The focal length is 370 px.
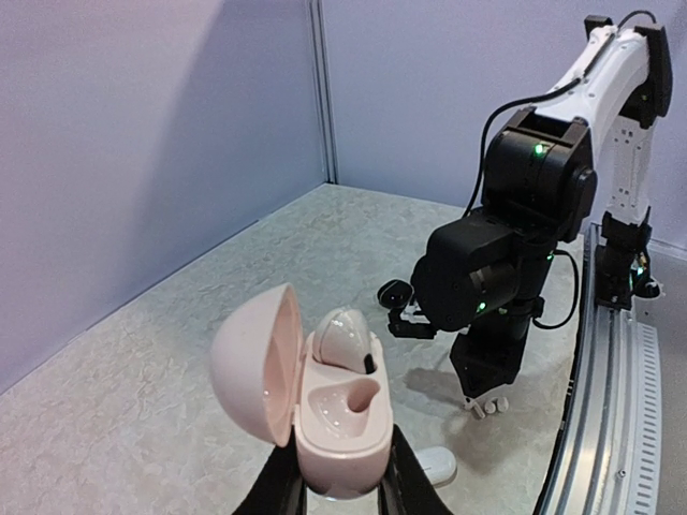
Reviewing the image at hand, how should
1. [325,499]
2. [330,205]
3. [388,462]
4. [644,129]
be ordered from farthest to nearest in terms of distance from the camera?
[330,205]
[644,129]
[325,499]
[388,462]

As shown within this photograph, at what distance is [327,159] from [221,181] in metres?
0.389

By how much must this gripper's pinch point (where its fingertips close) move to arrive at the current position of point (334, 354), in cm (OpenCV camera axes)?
(-0.2, -2.8, -0.8)

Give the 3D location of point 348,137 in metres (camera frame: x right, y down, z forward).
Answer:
(0.022, -0.322, 1.001)

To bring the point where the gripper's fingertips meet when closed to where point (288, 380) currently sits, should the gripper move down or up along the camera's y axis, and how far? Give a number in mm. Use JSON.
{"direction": "up", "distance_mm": 24}

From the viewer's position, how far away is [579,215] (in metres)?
0.218

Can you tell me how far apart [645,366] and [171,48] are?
37.29 inches

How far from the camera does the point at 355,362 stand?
0.274 feet

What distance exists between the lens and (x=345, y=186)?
3.282 ft

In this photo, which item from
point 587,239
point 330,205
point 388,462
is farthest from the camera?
point 330,205

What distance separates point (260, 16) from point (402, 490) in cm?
90.8

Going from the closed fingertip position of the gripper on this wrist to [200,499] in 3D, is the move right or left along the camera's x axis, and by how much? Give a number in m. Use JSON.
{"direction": "left", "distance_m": 0.146}

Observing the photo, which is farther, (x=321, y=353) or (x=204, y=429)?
(x=204, y=429)

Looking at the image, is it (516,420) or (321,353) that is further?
(516,420)

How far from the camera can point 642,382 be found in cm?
34.8

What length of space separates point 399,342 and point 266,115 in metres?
0.622

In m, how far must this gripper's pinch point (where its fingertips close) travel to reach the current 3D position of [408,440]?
0.310

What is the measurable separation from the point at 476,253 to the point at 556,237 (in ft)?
0.242

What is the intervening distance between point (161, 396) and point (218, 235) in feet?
1.433

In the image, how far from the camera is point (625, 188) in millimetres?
411

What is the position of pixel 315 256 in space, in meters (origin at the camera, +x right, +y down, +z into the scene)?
(-0.048, 0.010, 0.692)

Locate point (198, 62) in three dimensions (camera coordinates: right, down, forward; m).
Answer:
(-0.287, -0.381, 0.632)

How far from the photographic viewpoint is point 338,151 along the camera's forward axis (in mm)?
1047

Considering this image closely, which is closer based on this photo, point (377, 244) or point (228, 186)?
point (377, 244)

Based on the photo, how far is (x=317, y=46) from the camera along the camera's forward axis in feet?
2.914

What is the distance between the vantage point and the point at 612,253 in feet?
1.657

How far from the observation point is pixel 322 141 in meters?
1.024
